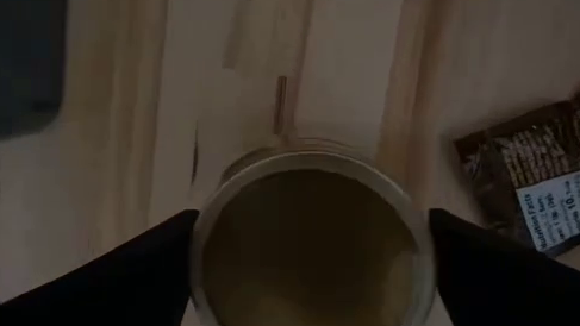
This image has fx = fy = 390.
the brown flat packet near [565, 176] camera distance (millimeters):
177
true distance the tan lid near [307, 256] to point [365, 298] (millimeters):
17
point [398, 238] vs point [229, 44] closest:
point [398, 238]
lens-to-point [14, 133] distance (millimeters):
180
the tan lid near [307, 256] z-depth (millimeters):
93
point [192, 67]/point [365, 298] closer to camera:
point [365, 298]
